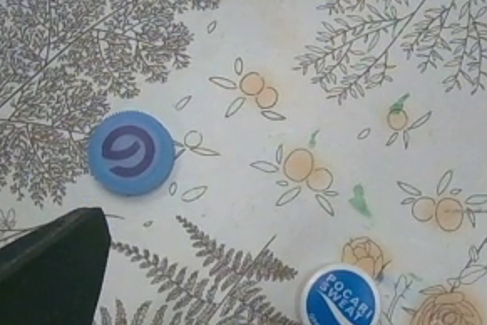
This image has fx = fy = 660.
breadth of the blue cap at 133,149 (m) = 0.030
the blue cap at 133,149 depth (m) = 0.240
